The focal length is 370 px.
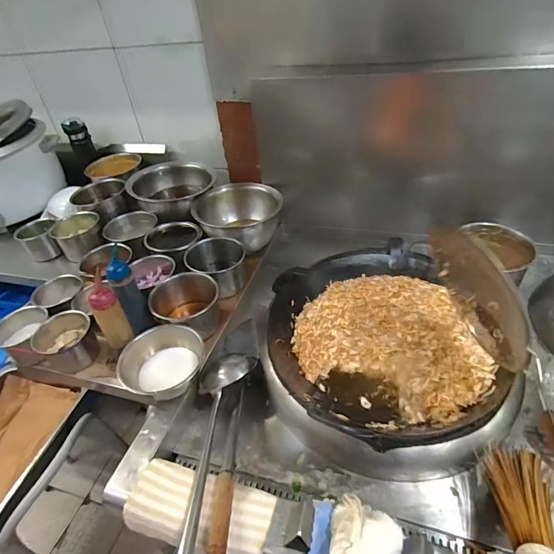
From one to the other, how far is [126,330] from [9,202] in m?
0.88

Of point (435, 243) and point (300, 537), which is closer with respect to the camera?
point (300, 537)

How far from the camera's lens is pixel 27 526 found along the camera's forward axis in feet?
4.52

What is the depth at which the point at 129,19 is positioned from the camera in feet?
3.79

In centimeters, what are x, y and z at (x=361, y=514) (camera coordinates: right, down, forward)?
(11.9, 33.4, 51.8)

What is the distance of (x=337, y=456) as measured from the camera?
0.70 metres

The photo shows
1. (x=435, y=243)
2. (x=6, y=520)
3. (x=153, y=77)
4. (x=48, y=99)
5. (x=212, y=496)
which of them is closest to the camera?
(x=212, y=496)

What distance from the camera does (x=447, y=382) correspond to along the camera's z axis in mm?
637

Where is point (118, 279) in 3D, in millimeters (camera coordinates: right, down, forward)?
(-342, 6, 796)

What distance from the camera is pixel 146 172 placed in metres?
1.26

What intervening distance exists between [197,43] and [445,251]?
0.97 meters

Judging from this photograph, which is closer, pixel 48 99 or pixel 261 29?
pixel 261 29

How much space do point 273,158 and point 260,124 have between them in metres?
0.11

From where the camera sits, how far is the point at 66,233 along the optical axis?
44.05 inches

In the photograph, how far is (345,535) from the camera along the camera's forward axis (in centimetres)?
48.5

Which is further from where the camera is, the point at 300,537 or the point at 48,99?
the point at 48,99

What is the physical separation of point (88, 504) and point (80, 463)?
16.7 centimetres

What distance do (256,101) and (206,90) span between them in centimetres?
26.9

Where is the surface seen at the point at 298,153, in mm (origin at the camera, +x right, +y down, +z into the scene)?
(69, -392, 1167)

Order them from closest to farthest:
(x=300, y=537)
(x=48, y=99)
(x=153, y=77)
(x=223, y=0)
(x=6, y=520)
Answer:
1. (x=300, y=537)
2. (x=6, y=520)
3. (x=223, y=0)
4. (x=153, y=77)
5. (x=48, y=99)

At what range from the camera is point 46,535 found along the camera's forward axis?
135.6cm

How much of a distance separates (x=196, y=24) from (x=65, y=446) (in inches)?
50.01

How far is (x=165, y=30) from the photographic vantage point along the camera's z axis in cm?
115.3
